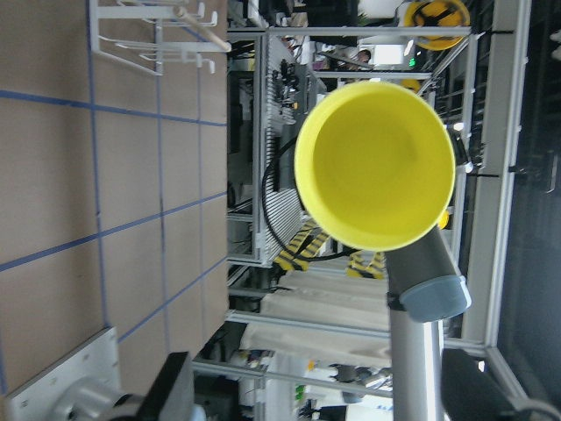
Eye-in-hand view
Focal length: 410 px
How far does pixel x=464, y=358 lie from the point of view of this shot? Looks like 13.2 cm.
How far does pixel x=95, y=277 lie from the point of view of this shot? Looks like 78.8 cm.
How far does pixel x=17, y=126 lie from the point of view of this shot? Looks like 60.3 cm.
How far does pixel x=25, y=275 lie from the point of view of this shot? Looks like 63.6 cm.
